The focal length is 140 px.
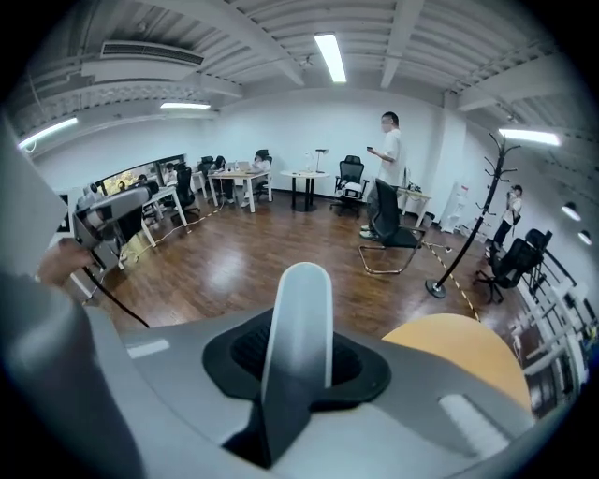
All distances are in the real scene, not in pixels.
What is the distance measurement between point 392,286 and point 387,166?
4.510 feet

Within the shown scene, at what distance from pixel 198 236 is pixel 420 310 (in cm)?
301.8

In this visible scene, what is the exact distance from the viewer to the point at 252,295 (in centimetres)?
121.4

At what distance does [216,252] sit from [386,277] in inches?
81.95

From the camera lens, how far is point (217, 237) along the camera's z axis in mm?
1964

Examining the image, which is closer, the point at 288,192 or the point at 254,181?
the point at 254,181

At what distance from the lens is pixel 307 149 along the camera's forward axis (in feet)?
9.65

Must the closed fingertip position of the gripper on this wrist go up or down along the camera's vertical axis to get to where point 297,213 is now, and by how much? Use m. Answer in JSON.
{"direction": "up", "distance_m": 0.461}

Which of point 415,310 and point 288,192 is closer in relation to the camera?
point 415,310

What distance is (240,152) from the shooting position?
138.08 inches

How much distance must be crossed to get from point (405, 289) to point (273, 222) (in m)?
2.10

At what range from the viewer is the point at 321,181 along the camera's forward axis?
3.27 metres

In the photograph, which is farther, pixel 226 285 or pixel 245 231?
pixel 245 231

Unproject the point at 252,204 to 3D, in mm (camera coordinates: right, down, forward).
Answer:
(-939, -599, 2638)

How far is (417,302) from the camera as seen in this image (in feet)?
3.62

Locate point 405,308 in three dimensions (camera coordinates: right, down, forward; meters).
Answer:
(1.004, 0.699, 1.075)

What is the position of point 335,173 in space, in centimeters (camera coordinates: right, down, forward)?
(80.4, -141.4, 304.1)

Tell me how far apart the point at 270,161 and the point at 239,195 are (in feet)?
4.17

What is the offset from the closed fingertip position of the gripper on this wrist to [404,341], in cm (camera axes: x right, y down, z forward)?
(32.6, 27.1, 20.5)

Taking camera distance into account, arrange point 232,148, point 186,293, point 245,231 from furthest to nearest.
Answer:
point 232,148
point 245,231
point 186,293

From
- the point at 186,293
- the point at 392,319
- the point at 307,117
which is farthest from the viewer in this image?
the point at 307,117

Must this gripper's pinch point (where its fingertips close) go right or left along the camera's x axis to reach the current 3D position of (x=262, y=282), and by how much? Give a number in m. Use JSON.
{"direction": "left", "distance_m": 0.372}

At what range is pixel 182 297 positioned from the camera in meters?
1.08

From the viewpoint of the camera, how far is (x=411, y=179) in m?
2.46

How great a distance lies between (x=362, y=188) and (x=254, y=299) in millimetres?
2638

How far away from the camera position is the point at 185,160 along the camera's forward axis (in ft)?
11.26

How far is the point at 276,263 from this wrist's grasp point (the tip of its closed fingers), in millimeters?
1516
